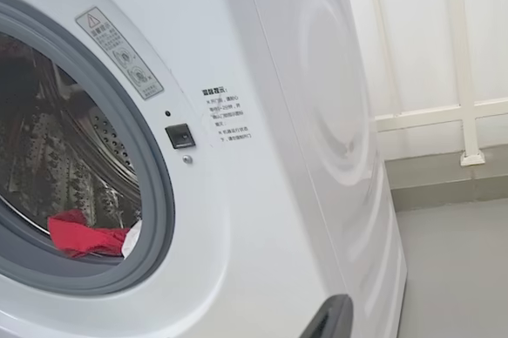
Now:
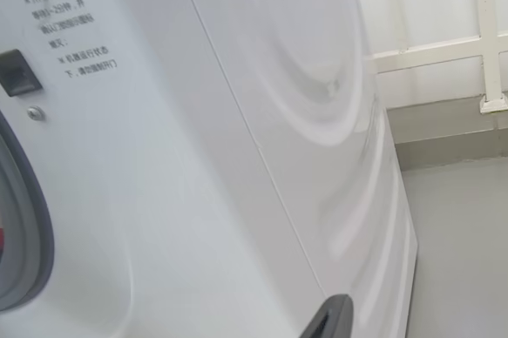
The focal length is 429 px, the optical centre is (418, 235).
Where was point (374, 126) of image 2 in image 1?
[376, 174]
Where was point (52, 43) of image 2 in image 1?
[217, 124]
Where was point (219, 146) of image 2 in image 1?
[295, 181]
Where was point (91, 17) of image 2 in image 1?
[242, 112]
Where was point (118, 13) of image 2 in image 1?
[256, 111]
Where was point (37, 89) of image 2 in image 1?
[192, 145]
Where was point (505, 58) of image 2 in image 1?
[481, 122]
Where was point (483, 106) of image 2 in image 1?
[462, 160]
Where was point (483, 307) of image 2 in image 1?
[459, 317]
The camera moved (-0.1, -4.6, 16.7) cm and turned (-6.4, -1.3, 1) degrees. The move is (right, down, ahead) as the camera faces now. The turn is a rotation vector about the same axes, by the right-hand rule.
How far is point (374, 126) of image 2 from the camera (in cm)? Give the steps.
In image 1: (376, 174)
Lens distortion: small
Corrected for the turn = (376, 174) rotated by (6.4, 1.3, -1) degrees = (383, 125)
Shift in x = 383 - 374 = 9 px, too small to triangulate
Estimated depth ~ 54.3 cm
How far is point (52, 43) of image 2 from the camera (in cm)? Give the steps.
In image 1: (217, 124)
Lens distortion: too large to triangulate
Estimated depth ~ 18.9 cm
